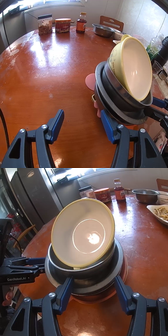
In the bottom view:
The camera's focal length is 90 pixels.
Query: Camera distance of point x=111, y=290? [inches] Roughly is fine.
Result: About 5 inches
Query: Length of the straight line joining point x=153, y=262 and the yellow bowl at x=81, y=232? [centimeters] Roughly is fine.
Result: About 17 centimeters
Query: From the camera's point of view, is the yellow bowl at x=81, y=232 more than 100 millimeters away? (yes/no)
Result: Yes
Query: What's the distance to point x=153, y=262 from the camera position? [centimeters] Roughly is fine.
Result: About 16 centimeters
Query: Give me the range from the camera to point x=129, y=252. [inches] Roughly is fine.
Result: About 8 inches
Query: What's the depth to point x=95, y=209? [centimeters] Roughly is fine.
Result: About 14 centimeters
